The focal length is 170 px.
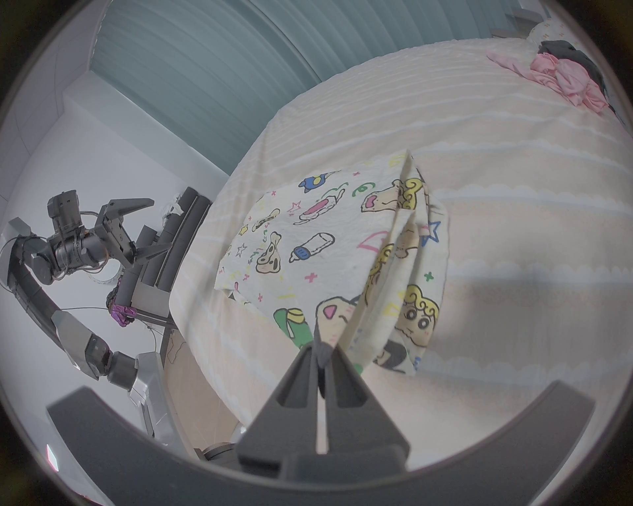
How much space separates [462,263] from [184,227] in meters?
2.22

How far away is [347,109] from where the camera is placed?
0.36 meters

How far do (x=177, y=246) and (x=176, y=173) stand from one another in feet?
2.76

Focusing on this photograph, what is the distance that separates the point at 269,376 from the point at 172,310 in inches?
23.05

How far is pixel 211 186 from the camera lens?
1847mm

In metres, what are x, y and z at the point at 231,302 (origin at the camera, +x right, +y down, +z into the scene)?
(-0.145, 0.083, 0.268)

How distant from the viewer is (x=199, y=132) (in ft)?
4.62

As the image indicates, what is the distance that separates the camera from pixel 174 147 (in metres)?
1.41

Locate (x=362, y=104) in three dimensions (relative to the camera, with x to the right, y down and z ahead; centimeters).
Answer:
(11.5, -36.8, 33.0)

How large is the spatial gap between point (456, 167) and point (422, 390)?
0.21 m

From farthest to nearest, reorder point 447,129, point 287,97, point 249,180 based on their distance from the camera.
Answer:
1. point 287,97
2. point 249,180
3. point 447,129

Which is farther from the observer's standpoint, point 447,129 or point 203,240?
point 203,240

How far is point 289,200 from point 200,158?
228.8cm

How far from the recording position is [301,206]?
0.20 meters

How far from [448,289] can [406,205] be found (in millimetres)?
77

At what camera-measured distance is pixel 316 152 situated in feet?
1.08

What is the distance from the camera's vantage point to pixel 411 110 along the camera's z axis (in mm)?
223

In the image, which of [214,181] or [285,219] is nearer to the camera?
[285,219]

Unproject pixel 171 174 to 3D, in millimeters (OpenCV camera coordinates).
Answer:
(-1648, -905, 1469)

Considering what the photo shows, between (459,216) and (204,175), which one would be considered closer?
(459,216)

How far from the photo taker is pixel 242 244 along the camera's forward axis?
0.23 m

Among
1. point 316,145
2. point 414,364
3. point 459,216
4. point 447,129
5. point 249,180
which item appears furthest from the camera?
point 249,180

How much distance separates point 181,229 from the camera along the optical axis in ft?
5.22
